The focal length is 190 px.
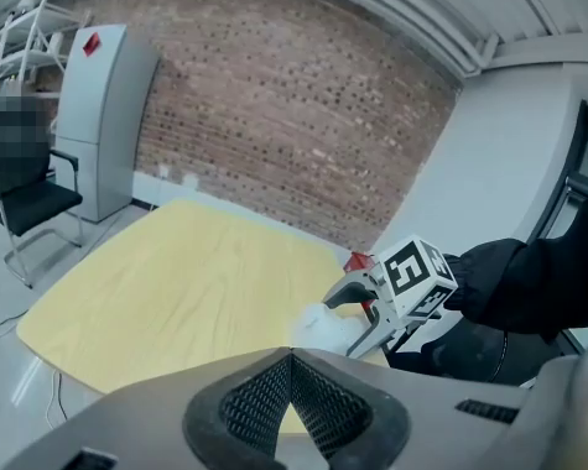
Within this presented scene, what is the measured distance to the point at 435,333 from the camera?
968mm

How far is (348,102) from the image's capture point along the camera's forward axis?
53.57 inches

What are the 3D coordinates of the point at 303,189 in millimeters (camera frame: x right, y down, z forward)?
(90, -410, 1681)

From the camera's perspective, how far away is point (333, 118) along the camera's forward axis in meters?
1.420

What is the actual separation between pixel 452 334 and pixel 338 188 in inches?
55.11

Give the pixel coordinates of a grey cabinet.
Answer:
(108, 115)

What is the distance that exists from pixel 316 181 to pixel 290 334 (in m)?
1.528

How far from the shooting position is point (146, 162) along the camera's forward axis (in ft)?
4.772

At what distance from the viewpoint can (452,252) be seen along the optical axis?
1.063 m

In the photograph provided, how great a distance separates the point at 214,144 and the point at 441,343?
2.073 metres

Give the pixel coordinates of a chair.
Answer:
(25, 189)

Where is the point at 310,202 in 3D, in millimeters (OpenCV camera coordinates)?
(149, -306, 1731)

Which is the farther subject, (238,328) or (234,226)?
(234,226)

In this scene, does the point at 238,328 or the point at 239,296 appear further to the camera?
the point at 239,296

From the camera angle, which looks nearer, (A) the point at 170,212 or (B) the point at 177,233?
(B) the point at 177,233

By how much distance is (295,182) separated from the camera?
1649mm

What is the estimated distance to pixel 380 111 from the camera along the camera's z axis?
4.571 feet

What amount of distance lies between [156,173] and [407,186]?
2424 millimetres

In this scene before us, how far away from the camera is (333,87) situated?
1306 mm
